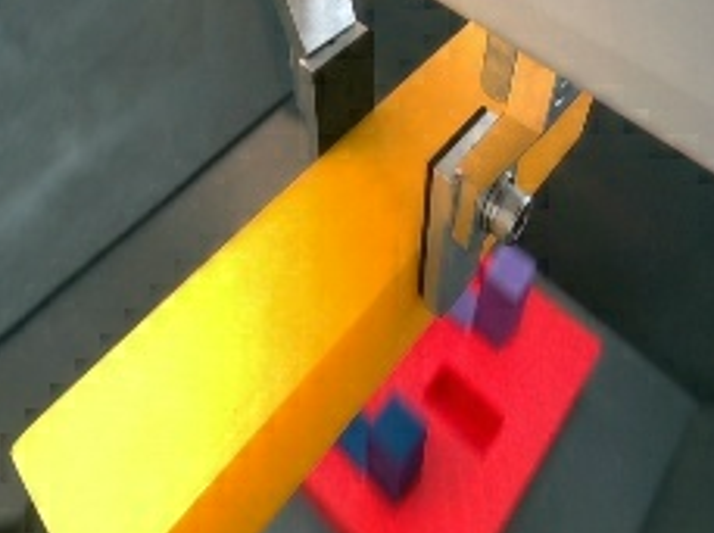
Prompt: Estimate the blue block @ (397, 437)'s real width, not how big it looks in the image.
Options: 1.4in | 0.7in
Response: 1.4in

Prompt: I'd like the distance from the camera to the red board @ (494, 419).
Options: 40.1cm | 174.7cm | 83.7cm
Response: 40.1cm

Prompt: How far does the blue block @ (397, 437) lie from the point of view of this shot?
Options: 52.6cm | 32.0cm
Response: 32.0cm

